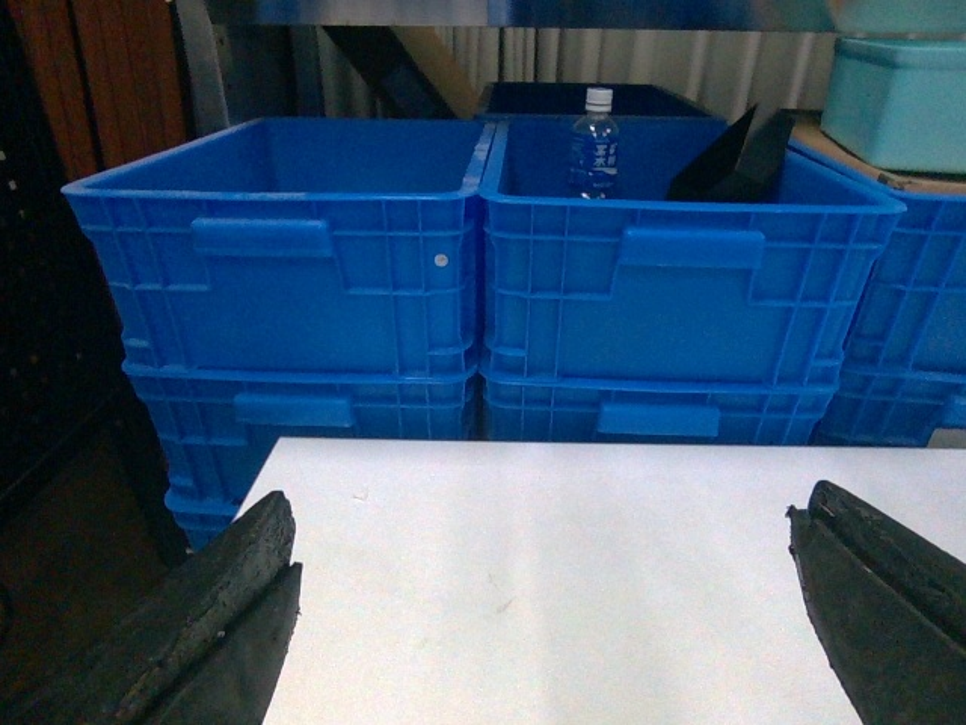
**What is the lateral distance, with direction, from the gripper tips to the deep blue crate seen at (575, 411)? Answer in inches. Digits only. Count right as positive.**
+2.5

**How far is it, along the gripper's heading, from the fingertips to the deep blue crate seen at (575, 411)? Answer in inches. Digits only.**
14.7

